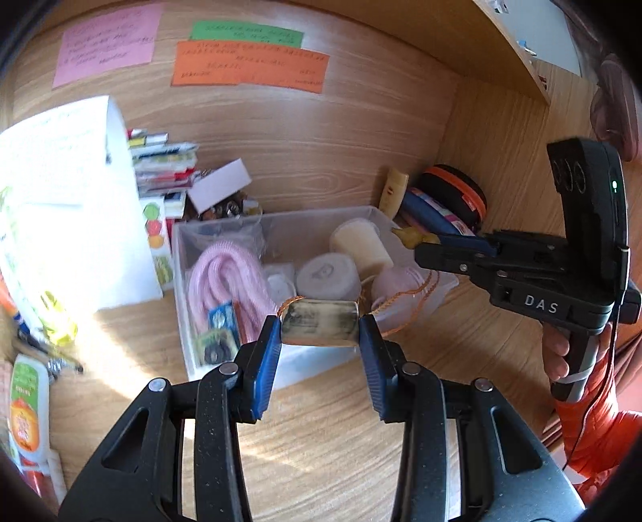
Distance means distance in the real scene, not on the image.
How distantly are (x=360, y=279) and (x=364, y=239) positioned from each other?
49mm

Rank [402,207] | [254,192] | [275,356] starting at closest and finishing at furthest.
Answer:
[275,356]
[254,192]
[402,207]

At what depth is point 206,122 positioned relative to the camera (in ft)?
0.83

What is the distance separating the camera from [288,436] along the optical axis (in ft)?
0.52

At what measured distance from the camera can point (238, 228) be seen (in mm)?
255

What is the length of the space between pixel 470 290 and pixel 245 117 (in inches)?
16.65

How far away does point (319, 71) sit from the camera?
0.904 ft

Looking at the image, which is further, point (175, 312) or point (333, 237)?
point (333, 237)

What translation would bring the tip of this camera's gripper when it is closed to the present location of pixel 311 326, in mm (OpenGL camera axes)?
(-5, 2, 11)

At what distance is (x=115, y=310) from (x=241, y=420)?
0.24 meters

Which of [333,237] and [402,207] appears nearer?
[333,237]

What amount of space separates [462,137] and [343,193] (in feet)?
0.96

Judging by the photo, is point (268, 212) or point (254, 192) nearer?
point (254, 192)

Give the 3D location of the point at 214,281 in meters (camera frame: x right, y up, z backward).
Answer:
(-0.093, -0.018, -0.199)

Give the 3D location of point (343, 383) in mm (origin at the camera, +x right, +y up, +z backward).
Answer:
(20, -111, -204)

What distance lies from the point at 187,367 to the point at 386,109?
1.470ft

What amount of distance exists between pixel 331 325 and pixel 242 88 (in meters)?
0.30

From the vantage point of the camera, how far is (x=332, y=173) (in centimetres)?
40.2

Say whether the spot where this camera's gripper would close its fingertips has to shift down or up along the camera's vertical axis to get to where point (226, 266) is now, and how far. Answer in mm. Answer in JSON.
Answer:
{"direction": "up", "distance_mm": 30}

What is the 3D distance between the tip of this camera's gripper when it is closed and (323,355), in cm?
6.3

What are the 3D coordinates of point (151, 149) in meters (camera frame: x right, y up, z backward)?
(-0.172, 0.113, -0.188)

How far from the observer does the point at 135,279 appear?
0.20m

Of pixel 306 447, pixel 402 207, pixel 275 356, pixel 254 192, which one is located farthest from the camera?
pixel 402 207

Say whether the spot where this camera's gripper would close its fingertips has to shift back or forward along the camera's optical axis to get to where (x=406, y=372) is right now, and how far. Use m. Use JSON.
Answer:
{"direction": "back", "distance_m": 0.056}

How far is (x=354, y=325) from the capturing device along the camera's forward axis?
0.12 meters

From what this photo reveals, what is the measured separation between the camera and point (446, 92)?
14.96 inches

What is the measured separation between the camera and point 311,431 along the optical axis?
6.43 inches
